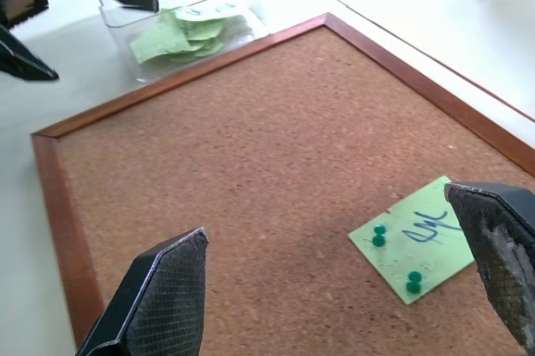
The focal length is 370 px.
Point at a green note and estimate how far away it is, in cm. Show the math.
Pixel: (427, 243)
Edges: (396, 204), (445, 279)
Span in the image = sqrt((445 - 396)^2 + (279 - 204)^2) = 90 px
Actual span ≈ 5.2 cm
Depth = focal length * actual span / span in the image = 370 * 5.2 / 90 = 21.4 cm
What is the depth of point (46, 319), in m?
0.207
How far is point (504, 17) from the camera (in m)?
0.373
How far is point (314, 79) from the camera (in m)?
0.302
